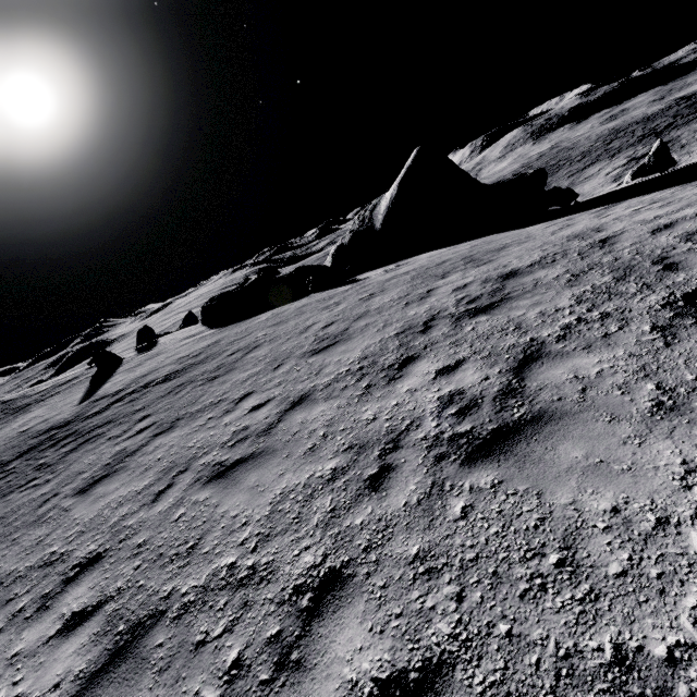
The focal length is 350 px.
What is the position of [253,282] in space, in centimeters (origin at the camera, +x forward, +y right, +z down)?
(2562, -701, -484)

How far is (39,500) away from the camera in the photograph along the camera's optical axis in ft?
26.2

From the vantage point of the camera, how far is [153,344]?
2489 centimetres

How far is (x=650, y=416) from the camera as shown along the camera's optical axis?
330 cm

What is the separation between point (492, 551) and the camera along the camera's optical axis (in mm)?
2816

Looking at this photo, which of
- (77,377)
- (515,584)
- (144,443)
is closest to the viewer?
(515,584)

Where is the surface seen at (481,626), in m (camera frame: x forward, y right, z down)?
(2.40, 0.92, 1.92)

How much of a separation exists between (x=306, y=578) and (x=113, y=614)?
249 cm

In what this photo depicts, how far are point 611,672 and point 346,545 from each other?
2.12 meters

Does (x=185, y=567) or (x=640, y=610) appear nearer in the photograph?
(x=640, y=610)

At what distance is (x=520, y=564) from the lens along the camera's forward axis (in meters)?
2.65

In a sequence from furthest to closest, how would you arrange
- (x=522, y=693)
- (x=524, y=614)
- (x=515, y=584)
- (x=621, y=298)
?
1. (x=621, y=298)
2. (x=515, y=584)
3. (x=524, y=614)
4. (x=522, y=693)

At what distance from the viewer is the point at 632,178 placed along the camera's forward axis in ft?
57.1

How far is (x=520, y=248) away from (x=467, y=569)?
414 inches

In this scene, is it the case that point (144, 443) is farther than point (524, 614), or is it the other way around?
point (144, 443)

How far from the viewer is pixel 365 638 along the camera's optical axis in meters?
2.65

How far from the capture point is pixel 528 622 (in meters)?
2.32

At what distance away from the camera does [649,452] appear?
9.82 feet

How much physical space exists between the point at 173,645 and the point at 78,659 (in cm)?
126

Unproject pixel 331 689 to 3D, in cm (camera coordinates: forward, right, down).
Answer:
(245, -12, 240)

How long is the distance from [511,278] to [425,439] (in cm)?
562

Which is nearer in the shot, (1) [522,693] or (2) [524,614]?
(1) [522,693]

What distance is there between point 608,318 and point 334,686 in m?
5.45
